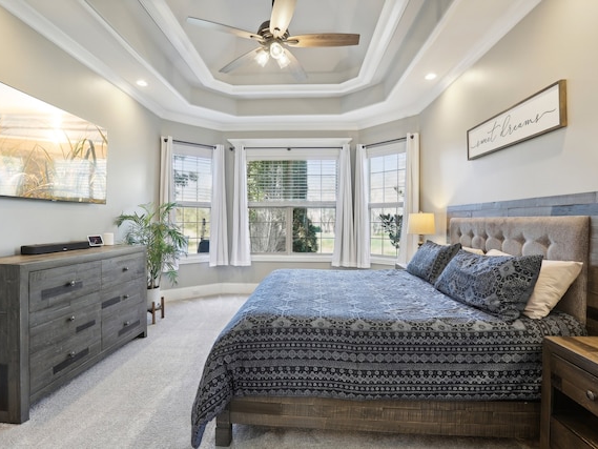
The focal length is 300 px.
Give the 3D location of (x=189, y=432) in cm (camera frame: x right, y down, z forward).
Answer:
(-63, 120, 172)

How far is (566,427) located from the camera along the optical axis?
1367 millimetres

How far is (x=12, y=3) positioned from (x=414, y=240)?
4.46 metres

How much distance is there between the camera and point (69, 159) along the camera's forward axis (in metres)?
2.59

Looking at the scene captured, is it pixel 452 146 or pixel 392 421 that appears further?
pixel 452 146

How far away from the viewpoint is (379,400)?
5.24 feet

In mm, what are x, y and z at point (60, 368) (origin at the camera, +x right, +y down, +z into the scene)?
(-1646, 991, 2018)

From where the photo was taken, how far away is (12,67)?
7.10 ft

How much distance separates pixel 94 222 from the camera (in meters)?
3.06

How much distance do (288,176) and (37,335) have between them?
378cm

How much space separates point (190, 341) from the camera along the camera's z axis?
9.80ft

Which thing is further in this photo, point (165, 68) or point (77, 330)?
point (165, 68)

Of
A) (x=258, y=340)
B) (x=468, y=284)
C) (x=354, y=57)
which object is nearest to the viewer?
(x=258, y=340)

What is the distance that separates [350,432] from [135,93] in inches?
163

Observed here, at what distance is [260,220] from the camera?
5.02m

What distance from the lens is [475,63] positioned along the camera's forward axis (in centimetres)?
289

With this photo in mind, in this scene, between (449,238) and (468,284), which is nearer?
(468,284)

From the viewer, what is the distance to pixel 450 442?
1684mm

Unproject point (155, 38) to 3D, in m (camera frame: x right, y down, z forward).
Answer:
(-1.54, -1.98, 3.15)

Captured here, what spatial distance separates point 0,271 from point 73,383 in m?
1.02

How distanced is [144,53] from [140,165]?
1414 mm

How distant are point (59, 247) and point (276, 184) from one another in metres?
3.17

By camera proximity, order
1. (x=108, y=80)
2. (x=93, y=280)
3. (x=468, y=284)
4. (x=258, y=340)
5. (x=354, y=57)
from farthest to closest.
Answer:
(x=354, y=57), (x=108, y=80), (x=93, y=280), (x=468, y=284), (x=258, y=340)
